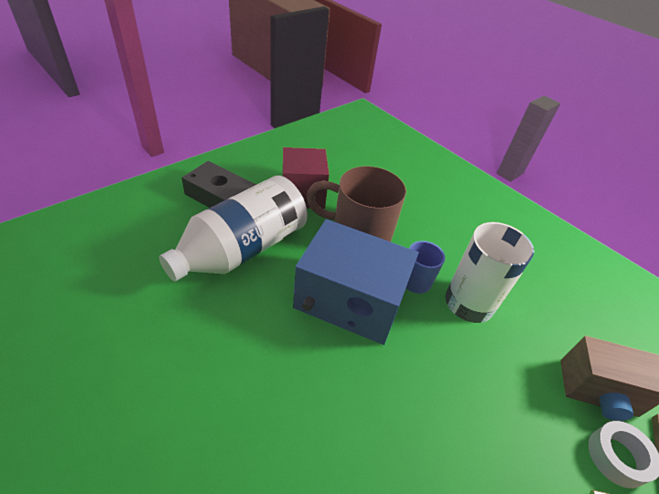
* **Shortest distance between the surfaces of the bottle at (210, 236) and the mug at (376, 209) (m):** 0.020 meters
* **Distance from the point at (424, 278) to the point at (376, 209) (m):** 0.091 meters
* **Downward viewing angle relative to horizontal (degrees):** 46 degrees
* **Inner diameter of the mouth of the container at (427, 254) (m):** 0.035 meters
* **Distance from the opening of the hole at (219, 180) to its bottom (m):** 0.012 meters
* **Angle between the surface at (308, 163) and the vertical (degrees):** 90 degrees
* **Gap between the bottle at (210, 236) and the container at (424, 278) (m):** 0.123 meters
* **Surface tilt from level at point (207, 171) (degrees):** 0 degrees
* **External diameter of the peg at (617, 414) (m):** 0.024 meters
